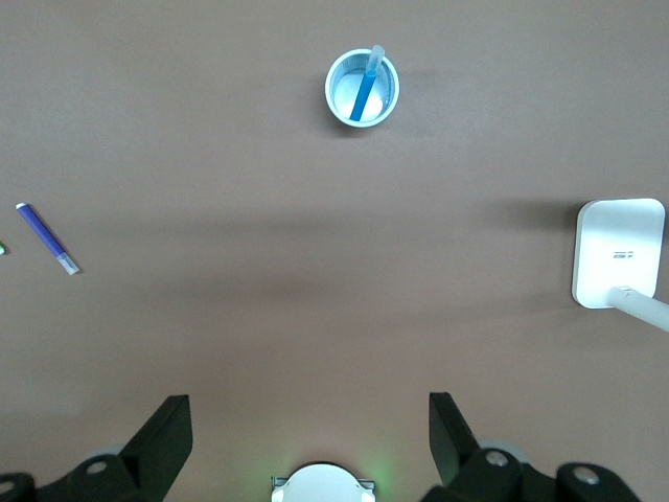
Q1. How far into the scene is the marker at (364, 94), counting from the camera?
A. 108 cm
B. 53 cm
C. 26 cm
D. 13 cm
A1. B

Q2. How much distance lies between the spot at pixel (349, 421) and the marker at (364, 94), point to point?
A. 151 cm
B. 54 cm
C. 32 cm
D. 90 cm
A2. B

Q3. Which is at a greater distance from the camera, the spot at pixel (349, 421) or the spot at pixel (317, 41)?
A. the spot at pixel (317, 41)
B. the spot at pixel (349, 421)
A3. B

Q4. What distance separates the spot at pixel (537, 364) from the camera?
A. 32 cm
B. 141 cm
C. 15 cm
D. 67 cm
A4. D

Q5. What is the distance between the spot at pixel (445, 251) and the spot at pixel (317, 41), measured point to point?
A. 18 cm
B. 72 cm
C. 36 cm
D. 142 cm
A5. C

Q6. distance camera the spot at pixel (52, 181)
A. 63 cm
B. 33 cm
C. 119 cm
A6. A

Q7. Depth estimate for the spot at pixel (447, 173), please.
A. 35 cm
B. 60 cm
A7. B

Q8. Where along the depth axis is the spot at pixel (29, 223), counting from the camera?
A. 63 cm
B. 156 cm
C. 99 cm
A8. A

